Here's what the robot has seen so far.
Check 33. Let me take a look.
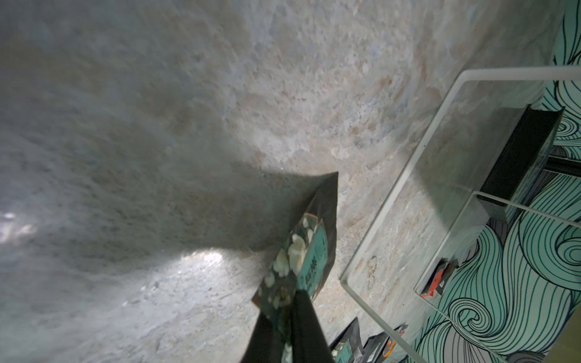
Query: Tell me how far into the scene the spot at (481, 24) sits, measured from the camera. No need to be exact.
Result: around 165mm
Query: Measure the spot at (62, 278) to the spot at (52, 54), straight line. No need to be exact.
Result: around 64mm
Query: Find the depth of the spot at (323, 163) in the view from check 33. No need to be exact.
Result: around 117mm
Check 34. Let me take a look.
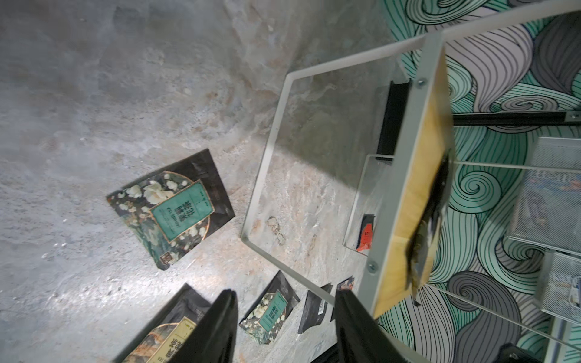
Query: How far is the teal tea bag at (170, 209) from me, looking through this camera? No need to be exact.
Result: around 185mm
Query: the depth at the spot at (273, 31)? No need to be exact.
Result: around 233mm
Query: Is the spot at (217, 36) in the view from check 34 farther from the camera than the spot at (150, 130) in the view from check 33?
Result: yes
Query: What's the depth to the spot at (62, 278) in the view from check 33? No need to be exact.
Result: around 67mm
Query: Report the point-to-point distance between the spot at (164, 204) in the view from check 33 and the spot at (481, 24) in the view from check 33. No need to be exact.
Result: around 257mm
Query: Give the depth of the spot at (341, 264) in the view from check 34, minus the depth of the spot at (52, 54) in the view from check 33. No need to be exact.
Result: 418mm
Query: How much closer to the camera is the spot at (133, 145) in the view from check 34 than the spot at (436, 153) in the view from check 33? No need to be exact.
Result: 48mm
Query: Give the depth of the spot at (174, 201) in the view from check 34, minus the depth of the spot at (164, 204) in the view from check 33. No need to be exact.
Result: 109mm
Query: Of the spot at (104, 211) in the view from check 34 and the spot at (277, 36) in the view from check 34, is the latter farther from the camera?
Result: yes
